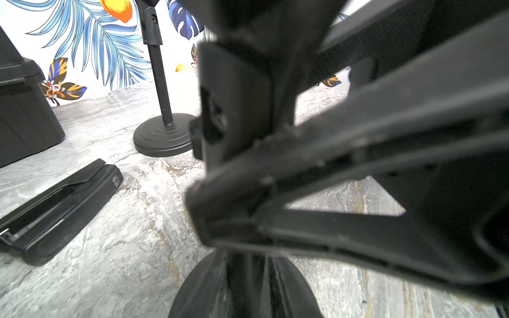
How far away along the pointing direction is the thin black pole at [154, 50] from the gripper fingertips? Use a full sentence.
The along-axis distance from the fingertips to the thin black pole at [154, 50] works out to 21.5 cm.

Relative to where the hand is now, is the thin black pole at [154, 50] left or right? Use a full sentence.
Relative to the end effector, the thin black pole at [154, 50] falls on the left.

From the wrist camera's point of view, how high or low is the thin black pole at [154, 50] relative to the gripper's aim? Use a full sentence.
In the gripper frame, the vertical correction needed to align with the thin black pole at [154, 50] is 9.3 cm up.

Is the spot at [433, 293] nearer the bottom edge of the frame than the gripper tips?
Yes.

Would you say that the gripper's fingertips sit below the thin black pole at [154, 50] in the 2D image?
Yes.

